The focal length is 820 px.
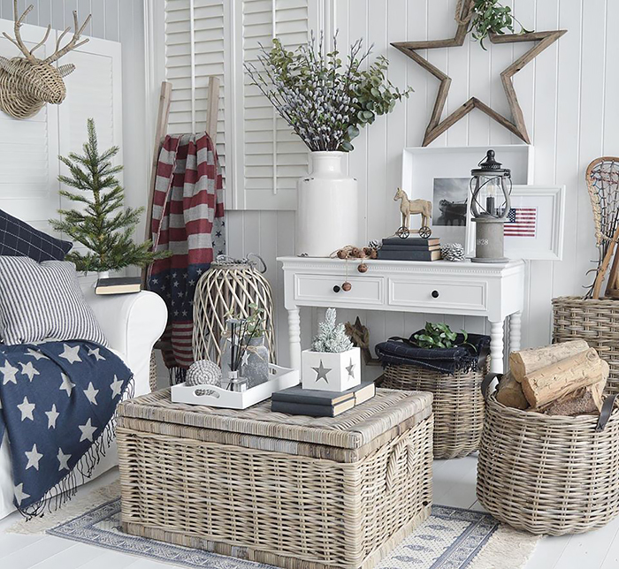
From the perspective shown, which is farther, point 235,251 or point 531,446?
point 235,251

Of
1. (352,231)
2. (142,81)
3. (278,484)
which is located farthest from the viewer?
(142,81)

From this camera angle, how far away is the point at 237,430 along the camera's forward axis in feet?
7.49

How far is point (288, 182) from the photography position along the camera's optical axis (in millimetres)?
3945

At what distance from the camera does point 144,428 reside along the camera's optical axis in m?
2.45

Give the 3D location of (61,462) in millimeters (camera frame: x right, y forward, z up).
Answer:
(-838, 2758, -602)

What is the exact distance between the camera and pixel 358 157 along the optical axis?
12.5ft

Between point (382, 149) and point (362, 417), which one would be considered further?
point (382, 149)

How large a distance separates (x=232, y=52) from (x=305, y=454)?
2.44m

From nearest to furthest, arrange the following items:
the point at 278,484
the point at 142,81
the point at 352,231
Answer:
the point at 278,484, the point at 352,231, the point at 142,81

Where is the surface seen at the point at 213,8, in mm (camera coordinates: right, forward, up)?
(-475, 4043, 1369)

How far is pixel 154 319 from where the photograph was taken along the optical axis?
3.29m

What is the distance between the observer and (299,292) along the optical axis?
3.54 meters

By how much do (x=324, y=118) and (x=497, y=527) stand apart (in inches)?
73.0

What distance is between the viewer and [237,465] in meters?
2.33

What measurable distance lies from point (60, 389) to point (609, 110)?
237cm

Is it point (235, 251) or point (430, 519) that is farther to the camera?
point (235, 251)

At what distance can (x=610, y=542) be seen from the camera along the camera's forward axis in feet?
8.08

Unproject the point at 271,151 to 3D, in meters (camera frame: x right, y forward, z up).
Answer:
(-0.18, 3.96, 0.65)

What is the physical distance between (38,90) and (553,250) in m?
2.28

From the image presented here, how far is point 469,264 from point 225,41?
69.2 inches

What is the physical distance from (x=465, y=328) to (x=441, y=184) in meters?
0.65

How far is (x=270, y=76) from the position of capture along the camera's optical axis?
3688 mm
